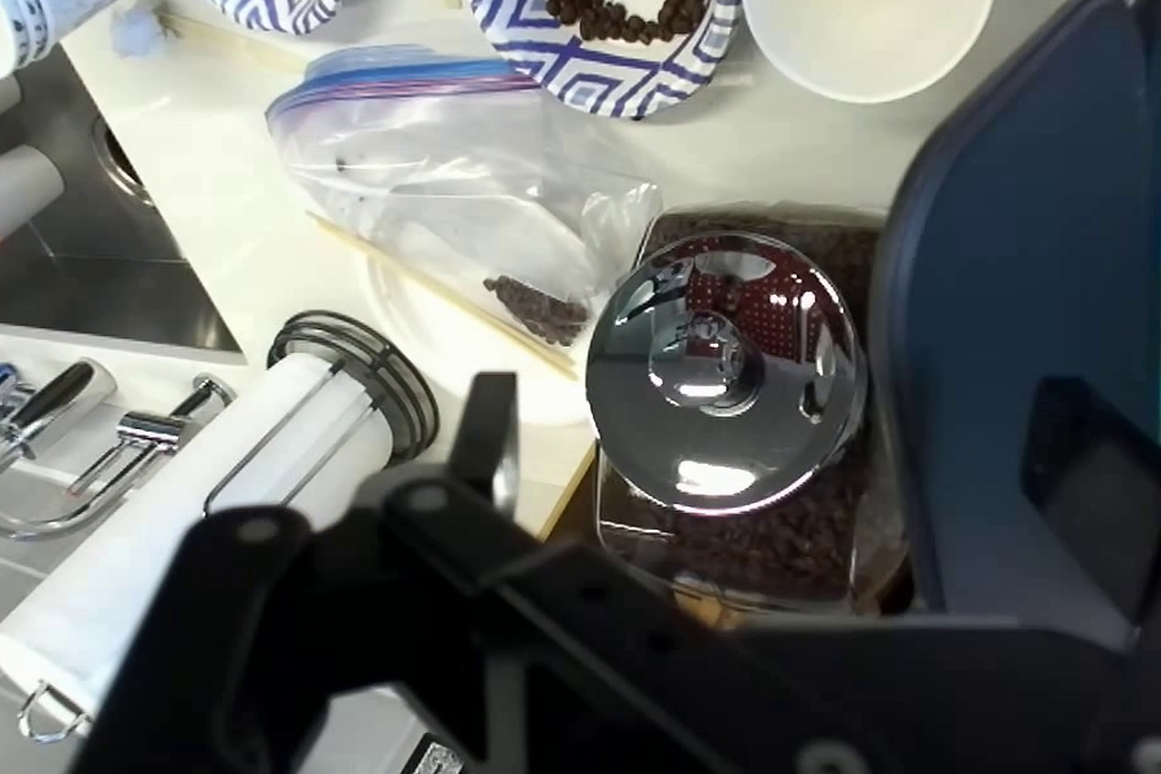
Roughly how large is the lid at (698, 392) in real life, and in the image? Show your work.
Physical span ≈ 12.6 cm
Opposite edges: (613, 463), (832, 282)
Apparent span = √((832 − 613)² + (463 − 282)²) = 284 px
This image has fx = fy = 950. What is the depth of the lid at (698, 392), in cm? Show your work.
Distance = focal length × physical span / apparent span = 950 × 12.6 / 284 = 42.1 cm
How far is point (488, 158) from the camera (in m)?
0.559
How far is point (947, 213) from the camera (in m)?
0.161
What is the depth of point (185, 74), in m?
0.691
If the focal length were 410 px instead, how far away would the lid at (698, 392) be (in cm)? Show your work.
Distance = focal length × physical span / apparent span = 410 × 12.6 / 284 = 18.2 cm
